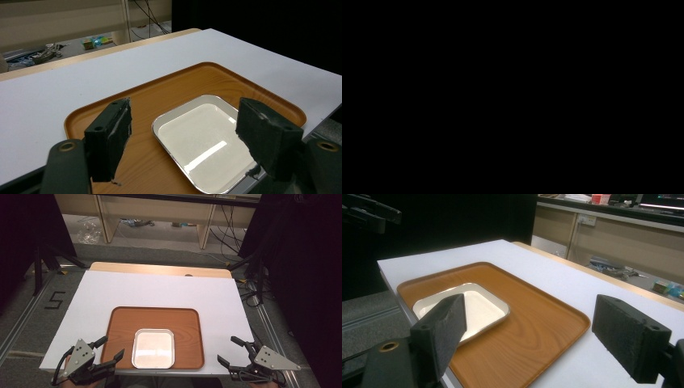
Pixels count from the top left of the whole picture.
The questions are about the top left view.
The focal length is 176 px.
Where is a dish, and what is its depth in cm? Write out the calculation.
Pixel: (202, 141)
Opposite edges: (182, 104), (239, 181)
Span in pixels = sqrt((239 - 182)^2 + (181 - 104)^2) = 96 px
Actual span ≈ 15.8 cm
Distance from the camera = focal length * actual span / span in pixels = 176 * 15.8 / 96 = 29.0 cm
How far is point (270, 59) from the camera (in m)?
0.517
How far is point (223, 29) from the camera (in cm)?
123.1
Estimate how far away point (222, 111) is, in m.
0.341
